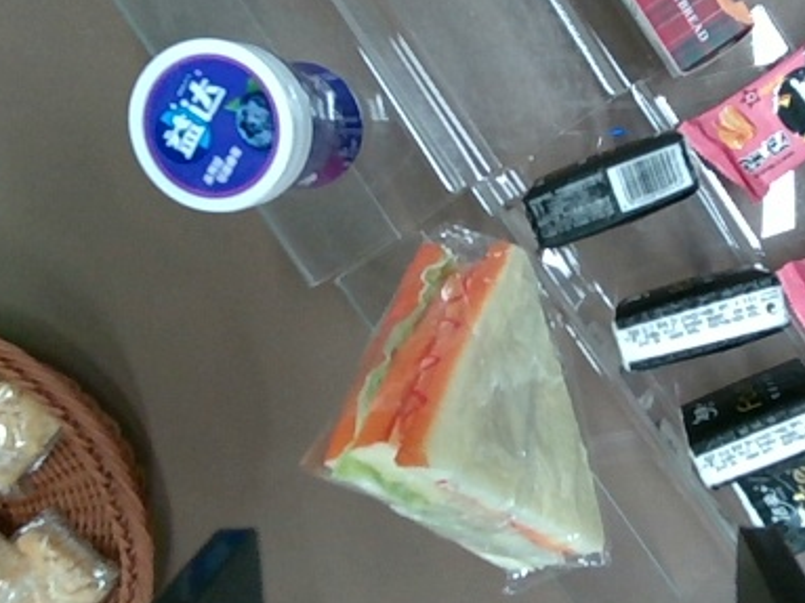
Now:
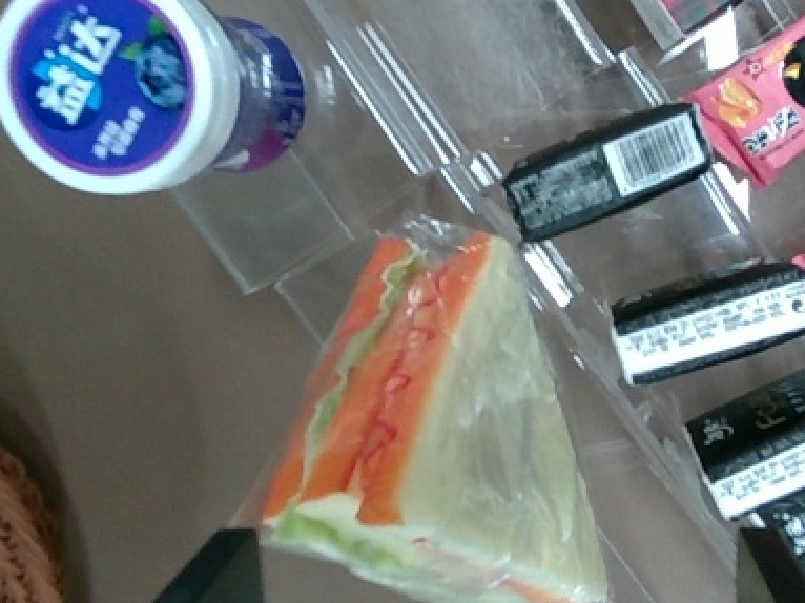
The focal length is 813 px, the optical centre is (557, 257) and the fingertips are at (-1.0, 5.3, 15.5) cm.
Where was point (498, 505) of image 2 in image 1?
[506, 461]
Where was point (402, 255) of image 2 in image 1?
[438, 259]
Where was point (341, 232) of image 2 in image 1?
[392, 234]
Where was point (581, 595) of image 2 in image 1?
[578, 542]
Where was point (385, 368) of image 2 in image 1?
[420, 350]
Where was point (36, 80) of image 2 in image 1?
[163, 126]
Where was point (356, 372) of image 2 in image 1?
[397, 353]
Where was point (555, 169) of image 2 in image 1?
[567, 188]
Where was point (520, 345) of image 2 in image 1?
[530, 335]
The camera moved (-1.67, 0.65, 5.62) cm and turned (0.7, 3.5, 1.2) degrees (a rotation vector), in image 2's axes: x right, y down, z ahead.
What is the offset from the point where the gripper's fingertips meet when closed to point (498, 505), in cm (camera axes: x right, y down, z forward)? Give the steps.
In image 1: (506, 461)
Lens distortion: small
Corrected for the turn = (506, 461) rotated by (-0.7, -3.5, -1.2) degrees = (460, 474)
Shift in x = 460 - 498 = -38 px
Pixels from centre = 460 - 557 = -97 px
Depth = (focal length * move right - pixels from centre * move ahead) / shift = (813 * (-1.67) - (-97) * 5.62) / (-38) = (-1357.71 - (-545.14)) / (-38) = -812.57 / (-38) = 21.4 cm
Right of the camera = (x - centre x) * depth / focal length = (498 - 557) * 21.4 / 813 = -1.6 cm
Down from the camera = (y - centre y) * depth / focal length = (505 - 257) * 21.4 / 813 = 6.5 cm
From the fingertips = (right, down, depth) - fingertips = (-1.6, 6.5, 21.4) - (-1.0, 5.3, 15.5) = (-0.6, 1.2, 5.9) cm
Between the fingers? no
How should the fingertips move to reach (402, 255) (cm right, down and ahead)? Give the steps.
In image 1: (438, 259)
Lens distortion: small
Corrected for the turn = (438, 259) rotated by (-0.7, -3.5, -1.2) degrees = (387, 272)
Shift in y = 272 - 255 = 17 px
Pixels from centre = 272 - 257 = 15 px
Depth = (focal length * move down - pixels from centre * move ahead) / shift = (813 * 0.65 - 15 * 5.62) / 17 = (528.45 - 84.3) / 17 = 444.15 / 17 = 26.1 cm
Right of the camera = (x - centre x) * depth / focal length = (402 - 557) * 26.1 / 813 = -5.0 cm
Down from the camera = (y - centre y) * depth / focal length = (255 - 257) * 26.1 / 813 = -0.1 cm
From the fingertips = (right, down, depth) - fingertips = (-5.0, -0.1, 26.1) - (-1.0, 5.3, 15.5) = (-4.0, -5.4, 10.6) cm
Between the fingers? no
